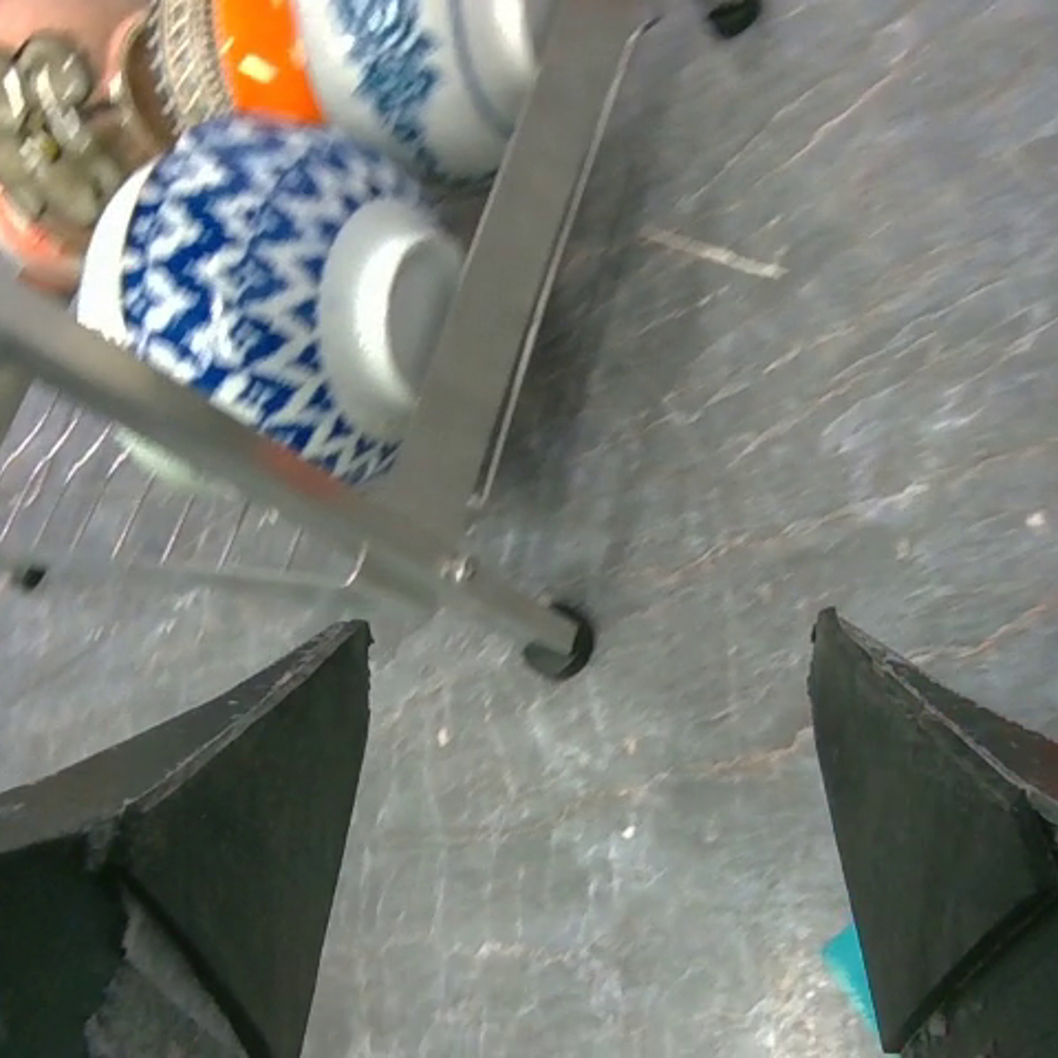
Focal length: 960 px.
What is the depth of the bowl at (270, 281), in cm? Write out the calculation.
Physical span ~ 8.7 cm
Opposite edges: (130, 180), (428, 356)
Span in pixels = sqrt((428 - 130)**2 + (356 - 180)**2) = 346 px
Depth = focal length * physical span / span in pixels = 960 * 8.7 / 346 = 24.1 cm
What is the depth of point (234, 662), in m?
0.39
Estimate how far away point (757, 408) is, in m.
0.29
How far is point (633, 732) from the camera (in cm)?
27.3
